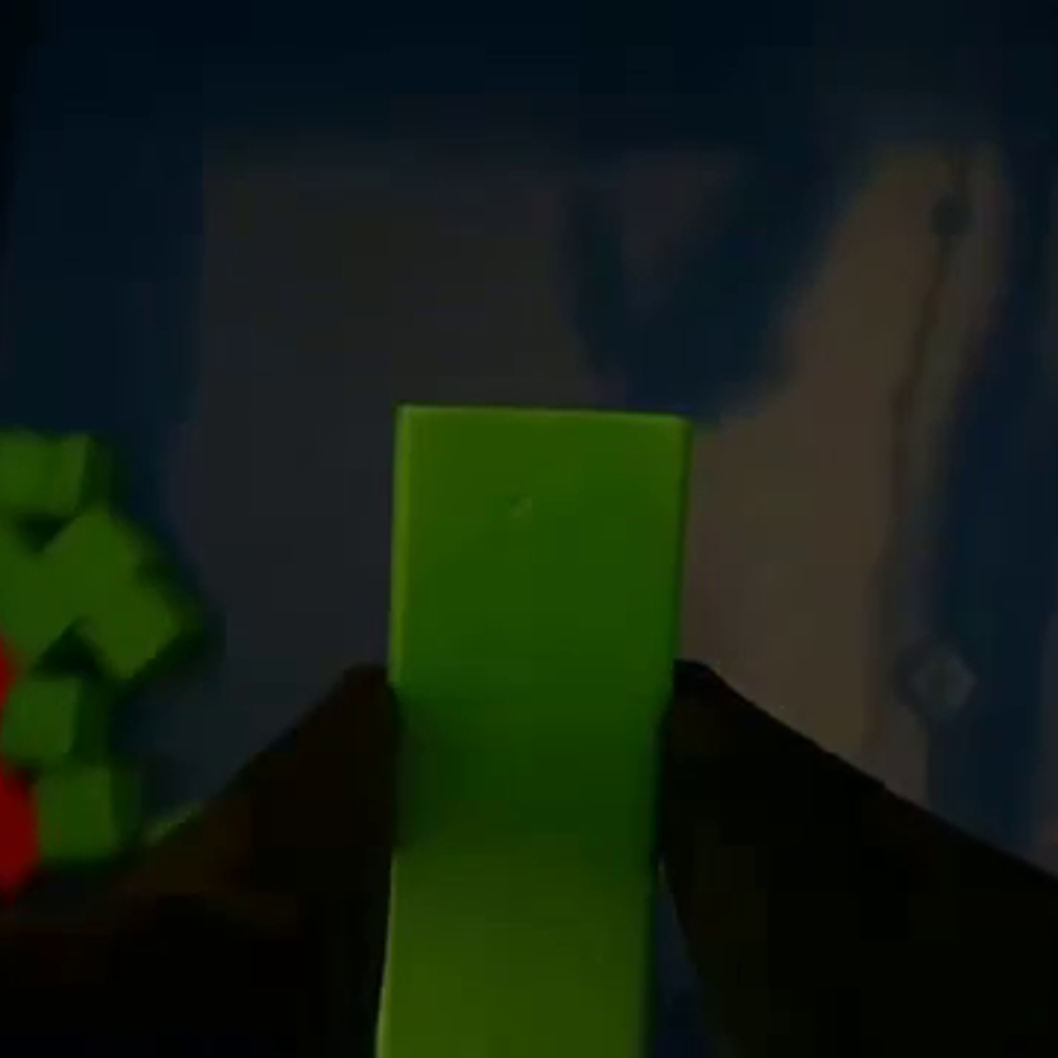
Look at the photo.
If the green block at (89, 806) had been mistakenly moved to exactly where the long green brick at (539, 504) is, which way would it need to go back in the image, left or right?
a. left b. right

a

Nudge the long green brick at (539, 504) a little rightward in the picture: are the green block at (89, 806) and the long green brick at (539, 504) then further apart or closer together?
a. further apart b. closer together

a

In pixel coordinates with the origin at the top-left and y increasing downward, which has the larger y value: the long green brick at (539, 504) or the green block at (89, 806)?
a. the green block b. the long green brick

a

